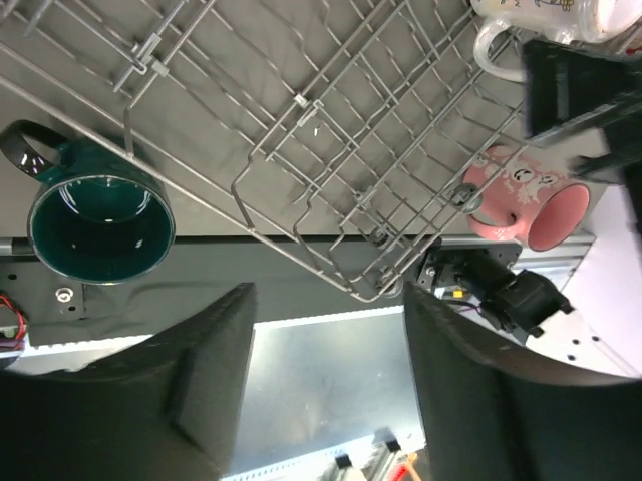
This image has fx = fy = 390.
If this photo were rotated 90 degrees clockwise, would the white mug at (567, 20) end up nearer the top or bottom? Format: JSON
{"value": "bottom"}

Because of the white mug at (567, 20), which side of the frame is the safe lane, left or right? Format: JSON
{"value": "left"}

